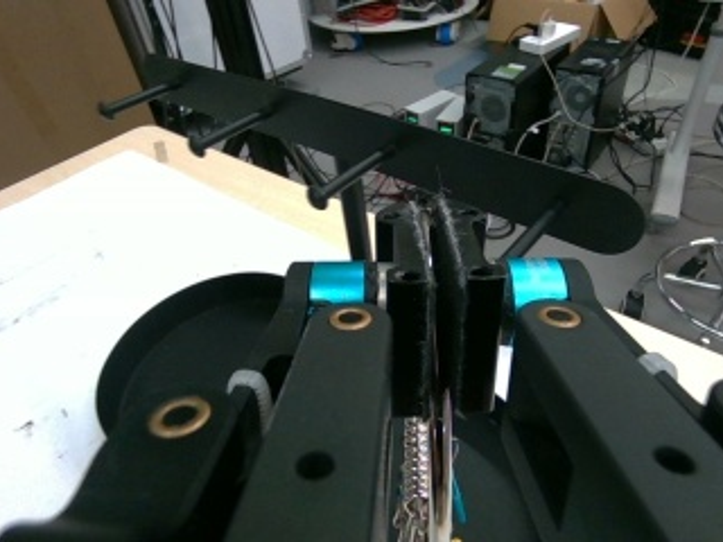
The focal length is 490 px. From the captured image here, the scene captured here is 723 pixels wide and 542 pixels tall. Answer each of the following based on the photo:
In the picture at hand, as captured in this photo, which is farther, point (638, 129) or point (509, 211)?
point (638, 129)

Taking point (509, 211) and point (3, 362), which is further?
point (3, 362)

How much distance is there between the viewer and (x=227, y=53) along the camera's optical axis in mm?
1308

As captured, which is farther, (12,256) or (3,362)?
(12,256)

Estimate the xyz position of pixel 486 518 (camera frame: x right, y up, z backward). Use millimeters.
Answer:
(65, -129, -251)

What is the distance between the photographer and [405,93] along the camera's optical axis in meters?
2.153

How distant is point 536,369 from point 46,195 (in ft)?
2.027

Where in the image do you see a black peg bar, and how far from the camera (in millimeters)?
(382,145), 186 millimeters

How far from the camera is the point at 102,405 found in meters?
0.305

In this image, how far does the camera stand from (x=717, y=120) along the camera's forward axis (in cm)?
80.0

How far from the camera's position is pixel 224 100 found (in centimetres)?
23.2

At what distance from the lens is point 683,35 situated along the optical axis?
2095 millimetres

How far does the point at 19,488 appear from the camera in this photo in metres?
0.298

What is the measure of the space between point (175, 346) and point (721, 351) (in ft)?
3.826

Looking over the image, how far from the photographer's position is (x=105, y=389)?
0.314 meters

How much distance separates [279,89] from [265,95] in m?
0.010

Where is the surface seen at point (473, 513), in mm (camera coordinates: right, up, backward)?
(59, -127, -254)

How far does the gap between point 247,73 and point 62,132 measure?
80.3 centimetres
